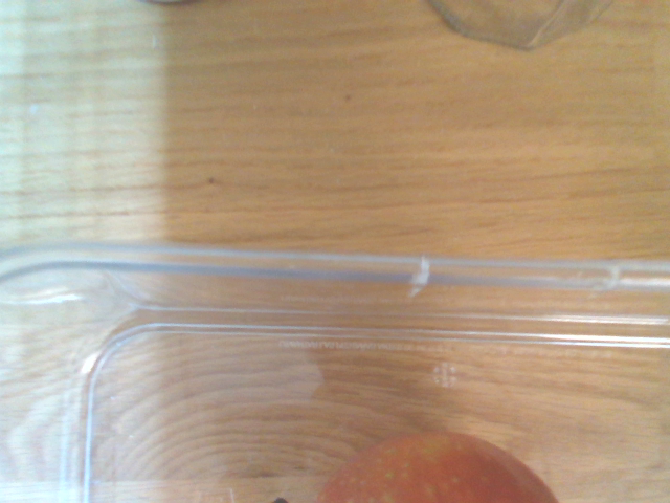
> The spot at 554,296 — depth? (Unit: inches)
8.5 in
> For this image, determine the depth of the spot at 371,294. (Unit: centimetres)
21.1 cm
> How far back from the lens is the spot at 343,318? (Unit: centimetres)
21.0 cm
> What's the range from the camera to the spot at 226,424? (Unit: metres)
0.204 m
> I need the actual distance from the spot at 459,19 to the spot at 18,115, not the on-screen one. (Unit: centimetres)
15.0 cm
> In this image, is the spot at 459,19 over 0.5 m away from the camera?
no
